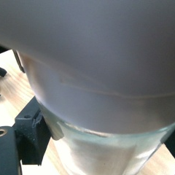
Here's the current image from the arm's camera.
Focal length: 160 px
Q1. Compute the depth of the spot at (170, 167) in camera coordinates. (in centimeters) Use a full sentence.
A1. Measured from the camera, the spot at (170, 167) is 28 cm away.

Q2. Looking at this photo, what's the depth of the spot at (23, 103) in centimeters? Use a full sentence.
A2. The z-distance from the camera to the spot at (23, 103) is 39 cm.

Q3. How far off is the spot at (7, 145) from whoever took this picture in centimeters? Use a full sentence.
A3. The spot at (7, 145) appears at a camera distance of 6 cm.

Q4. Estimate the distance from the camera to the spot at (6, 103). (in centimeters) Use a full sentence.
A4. From the lens, the spot at (6, 103) is about 39 cm away.

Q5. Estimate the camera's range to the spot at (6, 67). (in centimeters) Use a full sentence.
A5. The camera is separated from the spot at (6, 67) by 50 cm.

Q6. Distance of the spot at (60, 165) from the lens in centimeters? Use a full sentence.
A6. From the viewpoint of this photo, the spot at (60, 165) is 28 cm away.

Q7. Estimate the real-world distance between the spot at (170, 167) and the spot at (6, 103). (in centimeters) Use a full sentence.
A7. The Euclidean distance from the spot at (170, 167) to the spot at (6, 103) measures 38 cm.

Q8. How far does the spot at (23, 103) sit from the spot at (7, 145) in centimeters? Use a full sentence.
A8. The spot at (7, 145) and the spot at (23, 103) sit about 36 cm from each other.

